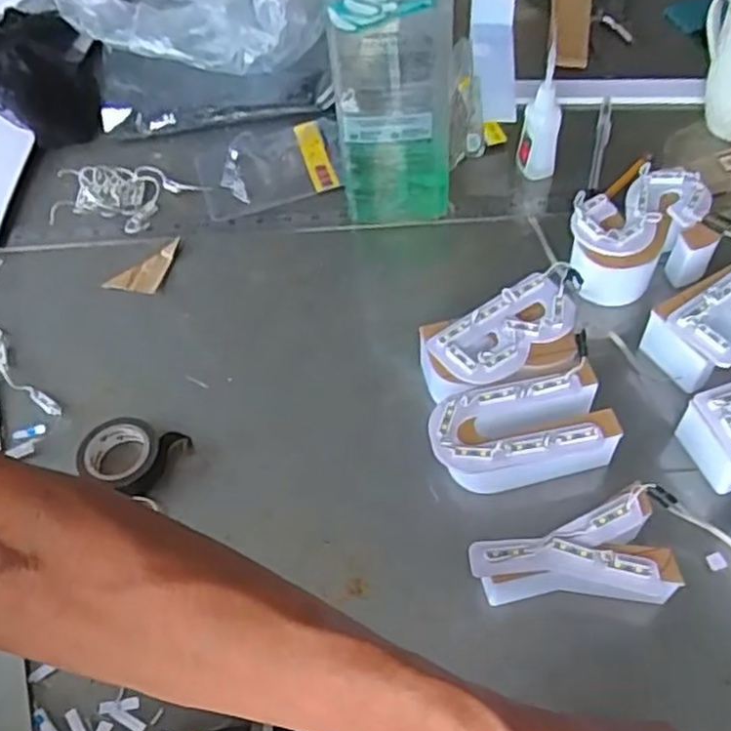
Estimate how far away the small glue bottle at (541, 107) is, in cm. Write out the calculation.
Opposite edges: (552, 45), (533, 182)
True size ≈ 11.9 cm
Size in pixels = √((552 − 533)² + (182 − 45)²) = 138 px
Focal length ≈ 730 px
Depth = focal length × true size / size in pixels = 730 × 11.9 / 138 = 62.9 cm
